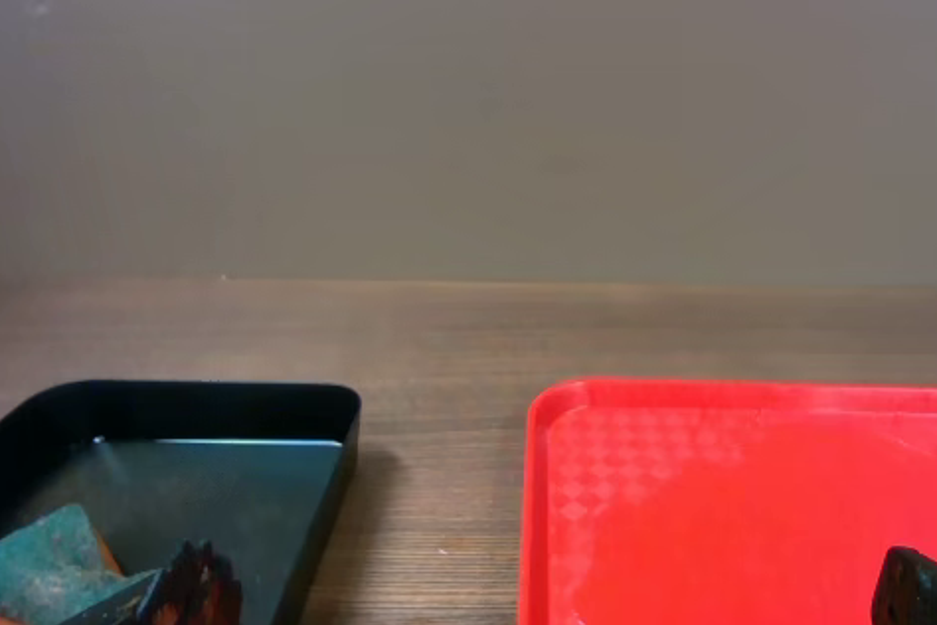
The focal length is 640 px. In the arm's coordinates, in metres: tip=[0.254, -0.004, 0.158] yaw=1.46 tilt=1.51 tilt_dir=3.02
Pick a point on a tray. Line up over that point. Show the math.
Tray: pixel (724, 495)
Where the gripper would land: below the picture
Error right in the picture ≈ 0.104 m
Error up in the picture ≈ 0.214 m
Picture right, in the arm's axes = (cos(yaw), sin(yaw)) = (cos(1.46), sin(1.46)) = (0.111, 0.994)
Picture up, in the arm's axes = (-sin(yaw), cos(yaw)) = (-0.994, 0.111)
Move = error right × picture right + error up × picture up = 0.104 × (0.111, 0.994) + 0.214 × (-0.994, 0.111) = (-0.201, 0.127) m
New position = tip + move = (0.254, -0.004) + (-0.201, 0.127) = (0.053, 0.123) m
Length of the move = √((-0.201)² + 0.127²) = 0.238 m
Lined up before the move (within 0.02 m)? 0.238 ≥ 0.02, so no
